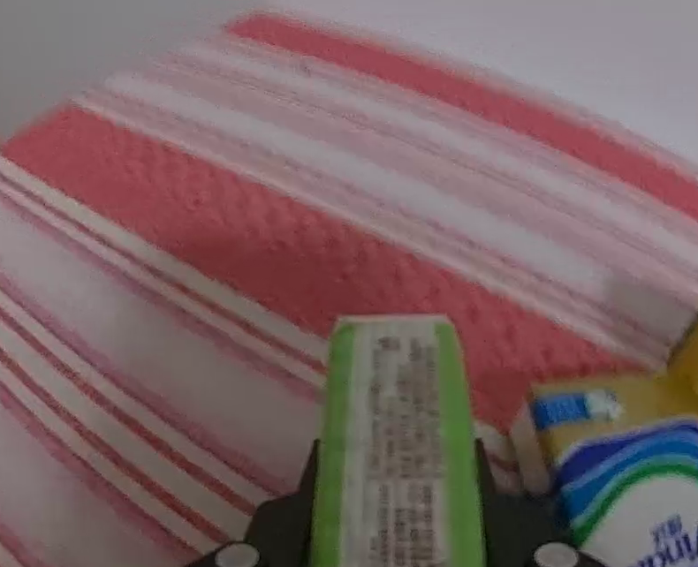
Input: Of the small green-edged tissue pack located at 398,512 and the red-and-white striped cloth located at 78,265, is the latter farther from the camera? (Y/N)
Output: Y
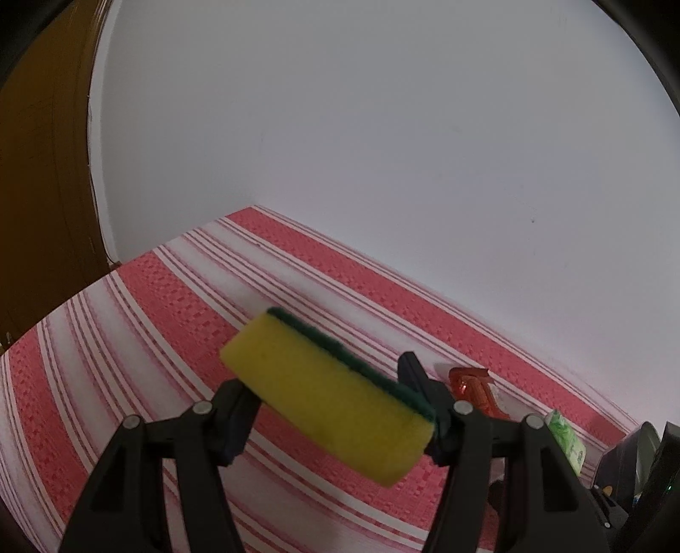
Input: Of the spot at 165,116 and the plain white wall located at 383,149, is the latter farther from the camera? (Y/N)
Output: N
